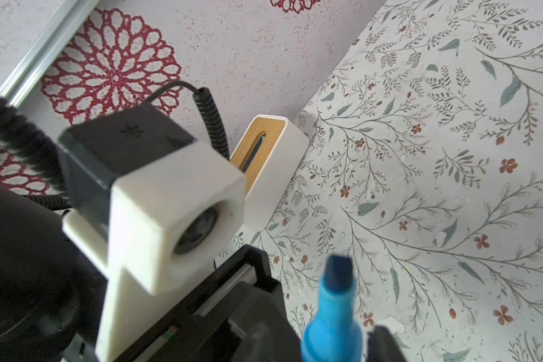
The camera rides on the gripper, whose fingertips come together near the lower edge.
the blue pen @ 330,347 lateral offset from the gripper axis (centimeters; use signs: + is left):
-0.3
